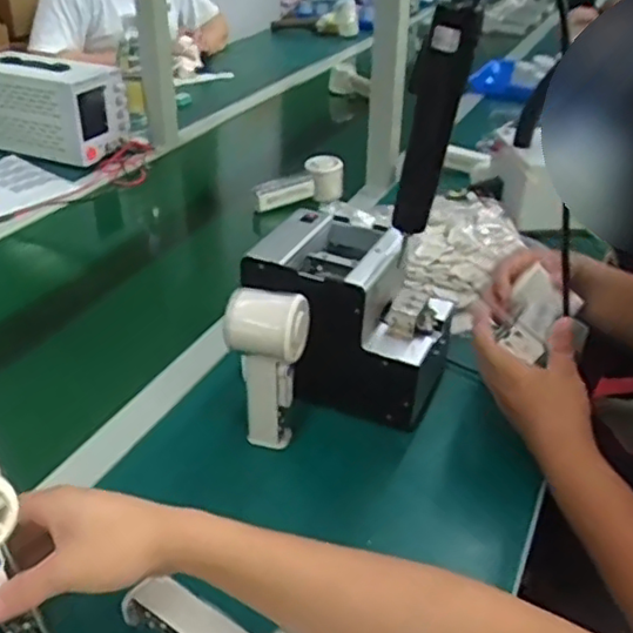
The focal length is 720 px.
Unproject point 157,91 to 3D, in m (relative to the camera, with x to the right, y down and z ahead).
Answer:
(-0.288, -0.410, 1.307)

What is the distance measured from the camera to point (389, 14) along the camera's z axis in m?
1.088

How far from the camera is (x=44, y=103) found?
122.2cm

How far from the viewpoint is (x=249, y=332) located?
0.594 m

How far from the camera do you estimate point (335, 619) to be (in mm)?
401

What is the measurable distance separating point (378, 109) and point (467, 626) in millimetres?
911

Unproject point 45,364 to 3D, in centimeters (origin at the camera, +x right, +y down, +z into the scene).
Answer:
(-59.7, 10.6, 157.7)

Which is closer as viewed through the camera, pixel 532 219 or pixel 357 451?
pixel 357 451

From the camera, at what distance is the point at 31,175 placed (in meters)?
1.209

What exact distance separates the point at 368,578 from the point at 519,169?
78.2cm

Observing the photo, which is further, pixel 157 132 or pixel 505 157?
pixel 157 132

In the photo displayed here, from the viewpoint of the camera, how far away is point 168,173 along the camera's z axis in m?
1.413

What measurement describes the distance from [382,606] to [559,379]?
11.42 inches

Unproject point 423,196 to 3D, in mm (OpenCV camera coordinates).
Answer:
(94, -105, 636)

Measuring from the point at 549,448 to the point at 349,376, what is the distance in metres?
0.190

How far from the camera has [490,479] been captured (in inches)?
24.99

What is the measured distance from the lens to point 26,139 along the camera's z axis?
49.74 inches

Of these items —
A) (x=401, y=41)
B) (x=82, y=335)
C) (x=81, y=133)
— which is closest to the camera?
(x=401, y=41)

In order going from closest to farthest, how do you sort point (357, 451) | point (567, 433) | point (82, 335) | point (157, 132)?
point (567, 433), point (357, 451), point (157, 132), point (82, 335)

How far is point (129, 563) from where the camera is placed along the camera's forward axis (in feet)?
1.412

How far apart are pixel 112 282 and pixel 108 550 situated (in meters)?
1.182

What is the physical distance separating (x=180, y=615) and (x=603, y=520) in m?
0.311

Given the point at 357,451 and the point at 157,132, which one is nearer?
the point at 357,451
